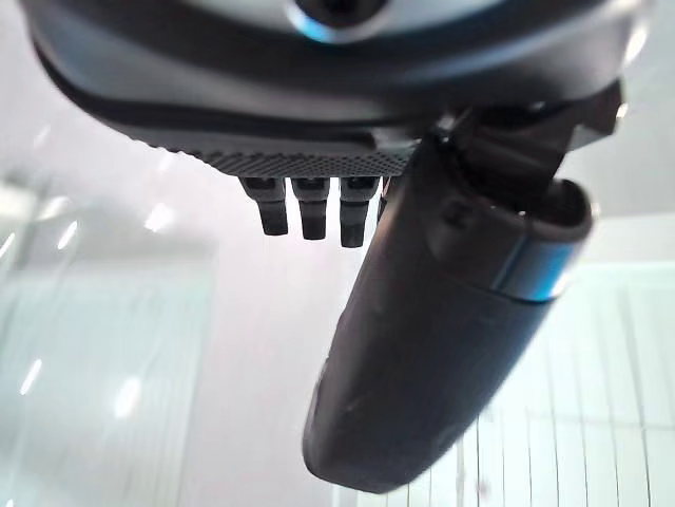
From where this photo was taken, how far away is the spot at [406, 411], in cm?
Looks like 7.4 cm.
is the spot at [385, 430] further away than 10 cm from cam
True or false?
false
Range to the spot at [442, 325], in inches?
The spot at [442, 325] sits about 2.4 in away.
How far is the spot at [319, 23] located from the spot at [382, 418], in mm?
Just about 79 mm.
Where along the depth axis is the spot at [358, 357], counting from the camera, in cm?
It's about 7.6 cm away.
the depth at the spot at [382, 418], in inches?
3.0 in, roughly.
